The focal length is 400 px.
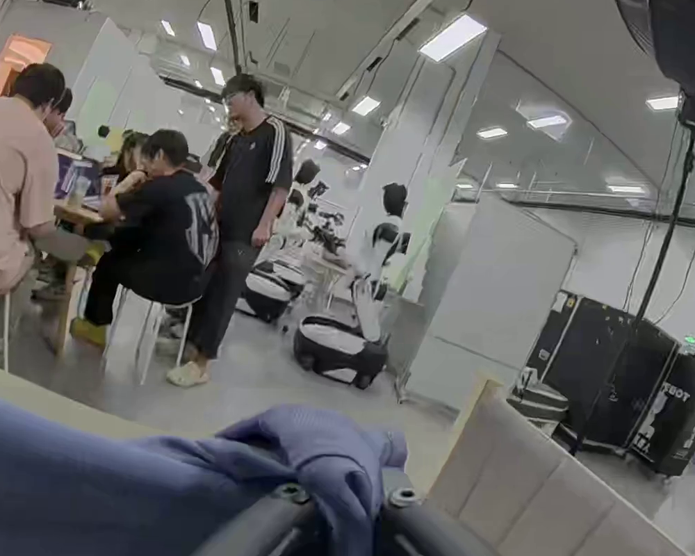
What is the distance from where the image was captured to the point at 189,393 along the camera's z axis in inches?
75.98

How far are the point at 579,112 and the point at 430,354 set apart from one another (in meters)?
6.035

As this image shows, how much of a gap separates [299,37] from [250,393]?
286.01 inches

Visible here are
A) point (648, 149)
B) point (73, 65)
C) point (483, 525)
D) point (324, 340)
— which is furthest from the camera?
point (648, 149)

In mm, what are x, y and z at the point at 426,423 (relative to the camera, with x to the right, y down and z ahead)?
(582, 1074, 2753)

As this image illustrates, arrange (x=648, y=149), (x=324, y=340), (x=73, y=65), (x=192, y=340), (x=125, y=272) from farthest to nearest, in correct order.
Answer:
(x=648, y=149) > (x=73, y=65) > (x=324, y=340) > (x=192, y=340) > (x=125, y=272)

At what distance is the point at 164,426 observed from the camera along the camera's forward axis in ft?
5.150

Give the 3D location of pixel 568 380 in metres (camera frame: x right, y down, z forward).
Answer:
(2.319, 1.055, 3.628)

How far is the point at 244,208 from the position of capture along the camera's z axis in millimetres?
1982

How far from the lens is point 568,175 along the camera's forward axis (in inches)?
295.34

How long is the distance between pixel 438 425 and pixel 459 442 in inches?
78.51

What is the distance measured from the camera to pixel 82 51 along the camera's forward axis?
4.664m

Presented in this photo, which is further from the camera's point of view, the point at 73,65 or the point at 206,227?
the point at 73,65

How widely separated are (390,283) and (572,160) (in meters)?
6.354

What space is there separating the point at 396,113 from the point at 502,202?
3362 mm

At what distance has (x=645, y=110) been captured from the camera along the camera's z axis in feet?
15.500

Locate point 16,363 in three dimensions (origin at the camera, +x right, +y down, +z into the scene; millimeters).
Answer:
(-1558, 376, 1403)

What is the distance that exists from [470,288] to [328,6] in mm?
5836

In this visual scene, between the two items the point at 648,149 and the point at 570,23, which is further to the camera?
the point at 648,149

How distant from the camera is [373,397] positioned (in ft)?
9.540

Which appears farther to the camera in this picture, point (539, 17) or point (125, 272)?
point (539, 17)

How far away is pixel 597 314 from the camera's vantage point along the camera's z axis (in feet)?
11.824

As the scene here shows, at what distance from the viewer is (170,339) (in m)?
2.452
